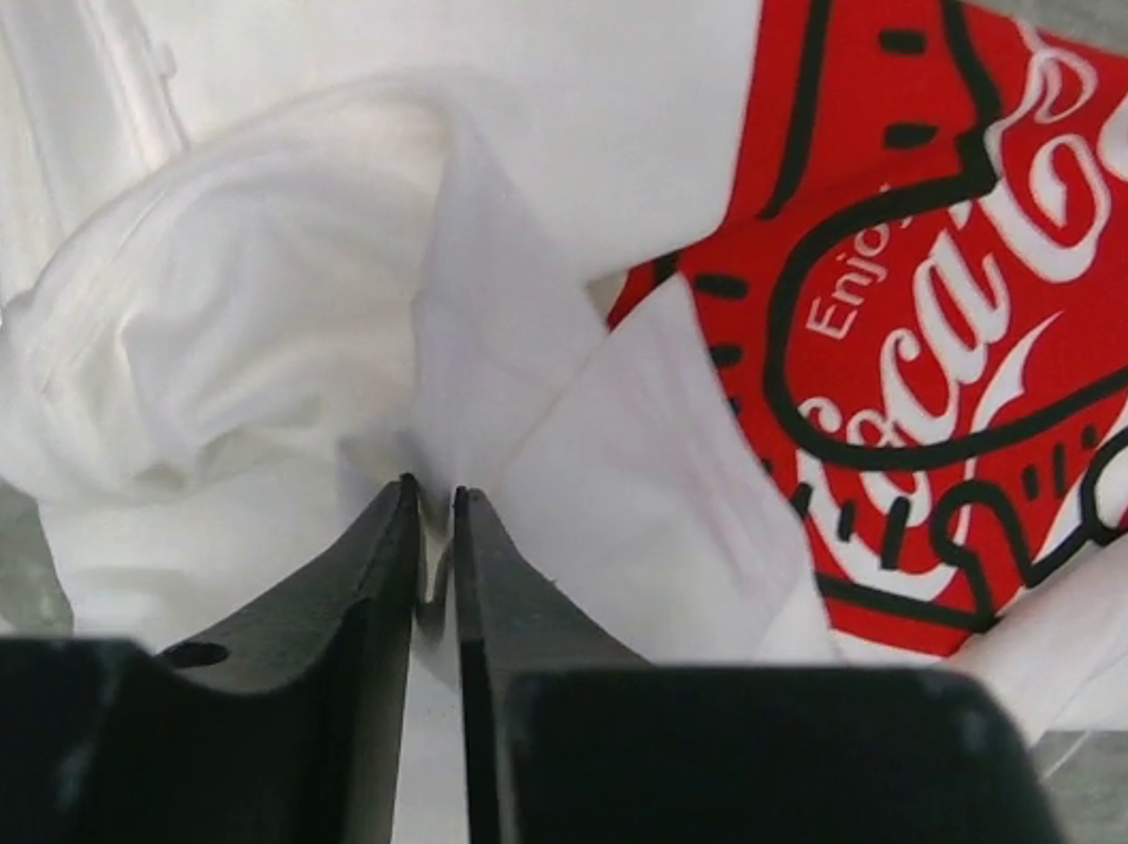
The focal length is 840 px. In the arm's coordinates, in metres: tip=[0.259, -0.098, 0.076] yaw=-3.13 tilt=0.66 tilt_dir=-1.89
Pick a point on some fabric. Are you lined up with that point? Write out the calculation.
Fabric: pixel (634, 216)
Spot straight below the gripper: (405, 446)
Offset right in the picture ≈ 0.056 m
Offset up in the picture ≈ 0.047 m
Picture right, in the arm's axes = (cos(yaw), sin(yaw)) = (cos(-3.13), sin(-3.13)) = (-1.000, -0.012)
Picture up, in the arm's axes = (-sin(yaw), cos(yaw)) = (0.012, -1.000)
Move = offset right × picture right + offset up × picture up = 0.056 × (-1.000, -0.012) + 0.047 × (0.012, -1.000) = (-0.055, -0.048) m
New position = tip + move = (0.259, -0.098) + (-0.055, -0.048) = (0.204, -0.146) m
Distance to move = √((-0.055)² + (-0.048)²) = 0.073 m
Lined up (within 0.02 m)? 0.073 ≥ 0.02, so no
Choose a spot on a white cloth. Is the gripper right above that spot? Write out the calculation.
White cloth: pixel (323, 148)
Spot straight below the gripper: (405, 446)
Offset right in the picture ≈ -0.014 m
Offset up in the picture ≈ 0.062 m
Picture right, in the arm's axes = (cos(yaw), sin(yaw)) = (cos(-3.13), sin(-3.13)) = (-1.000, -0.012)
Picture up, in the arm's axes = (-sin(yaw), cos(yaw)) = (0.012, -1.000)
Move = offset right × picture right + offset up × picture up = -0.014 × (-1.000, -0.012) + 0.062 × (0.012, -1.000) = (0.015, -0.062) m
New position = tip + move = (0.259, -0.098) + (0.015, -0.062) = (0.274, -0.160) m
Distance to move = √(0.015² + (-0.062)²) = 0.064 m
Lined up (within 0.02 m)? 0.064 ≥ 0.02, so no
